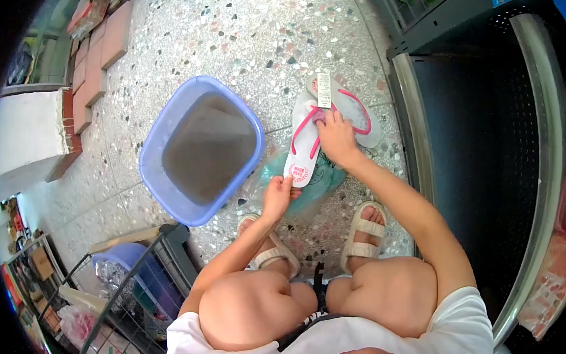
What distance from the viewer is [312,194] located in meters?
0.543

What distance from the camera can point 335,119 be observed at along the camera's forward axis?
1.467 ft

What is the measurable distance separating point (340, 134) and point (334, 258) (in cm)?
41.4

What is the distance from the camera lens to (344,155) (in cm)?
41.0

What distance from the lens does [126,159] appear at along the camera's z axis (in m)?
0.639

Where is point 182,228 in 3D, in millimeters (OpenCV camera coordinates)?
(-328, 163, 601)

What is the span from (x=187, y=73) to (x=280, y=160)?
42.0 centimetres

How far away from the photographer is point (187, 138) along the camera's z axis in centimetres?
61.7

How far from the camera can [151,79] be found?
1.869 feet

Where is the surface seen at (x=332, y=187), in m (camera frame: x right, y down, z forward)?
(0.132, 0.029, 0.540)

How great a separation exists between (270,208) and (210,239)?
345mm

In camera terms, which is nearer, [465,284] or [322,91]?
[465,284]

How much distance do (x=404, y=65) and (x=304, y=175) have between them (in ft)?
1.167

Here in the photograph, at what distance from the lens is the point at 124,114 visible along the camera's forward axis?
60.1 cm

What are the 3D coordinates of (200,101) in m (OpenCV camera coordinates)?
(-0.283, -0.251, 0.627)

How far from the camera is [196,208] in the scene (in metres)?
0.557

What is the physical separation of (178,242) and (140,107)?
0.489m

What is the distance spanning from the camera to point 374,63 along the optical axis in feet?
1.604

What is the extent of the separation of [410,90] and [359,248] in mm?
425
